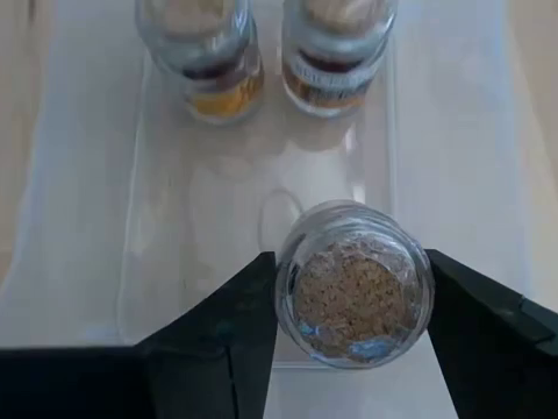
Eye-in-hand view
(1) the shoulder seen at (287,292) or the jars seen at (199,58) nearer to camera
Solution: the shoulder
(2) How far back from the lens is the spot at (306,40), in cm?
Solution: 12.0 cm
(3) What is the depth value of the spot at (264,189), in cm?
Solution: 17.2 cm
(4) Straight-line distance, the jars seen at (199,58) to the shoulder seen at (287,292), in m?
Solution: 0.083 m
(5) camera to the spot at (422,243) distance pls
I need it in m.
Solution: 0.165 m
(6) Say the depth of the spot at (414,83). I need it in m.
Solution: 0.180 m
